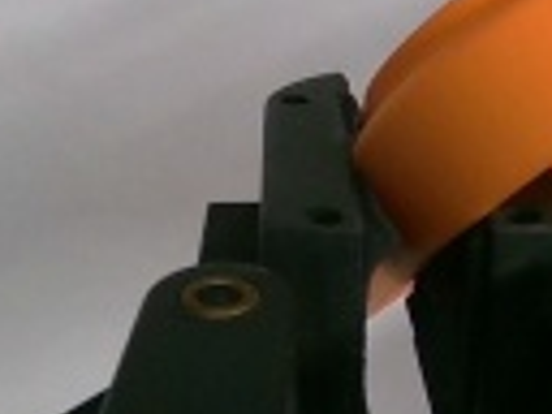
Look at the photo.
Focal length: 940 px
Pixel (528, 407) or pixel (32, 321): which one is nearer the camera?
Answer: When pixel (528, 407) and pixel (32, 321) are compared by distance to the camera, the closer is pixel (528, 407).
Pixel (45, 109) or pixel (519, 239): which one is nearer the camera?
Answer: When pixel (45, 109) and pixel (519, 239) are compared by distance to the camera, the closer is pixel (519, 239).
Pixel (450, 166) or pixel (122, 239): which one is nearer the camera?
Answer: When pixel (450, 166) and pixel (122, 239) are compared by distance to the camera, the closer is pixel (450, 166).
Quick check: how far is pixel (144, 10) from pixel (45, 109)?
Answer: Measured point to point, pixel (144, 10) and pixel (45, 109) are 0.041 m apart.
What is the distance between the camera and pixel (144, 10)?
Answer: The image puts pixel (144, 10) at a depth of 0.255 m.
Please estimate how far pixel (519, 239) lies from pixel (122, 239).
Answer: The estimated distance from pixel (122, 239) to pixel (519, 239) is 0.164 m.
